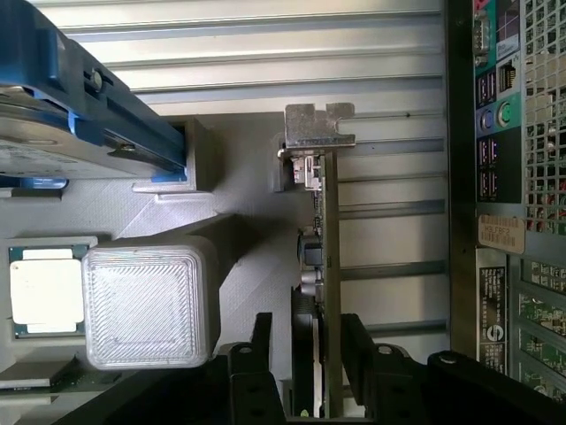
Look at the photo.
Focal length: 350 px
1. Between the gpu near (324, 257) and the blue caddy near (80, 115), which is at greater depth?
The gpu
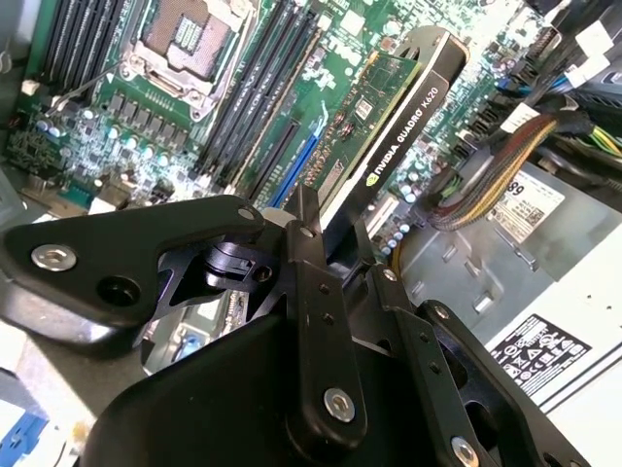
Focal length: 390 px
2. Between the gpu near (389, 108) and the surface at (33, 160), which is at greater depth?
The surface at (33, 160)
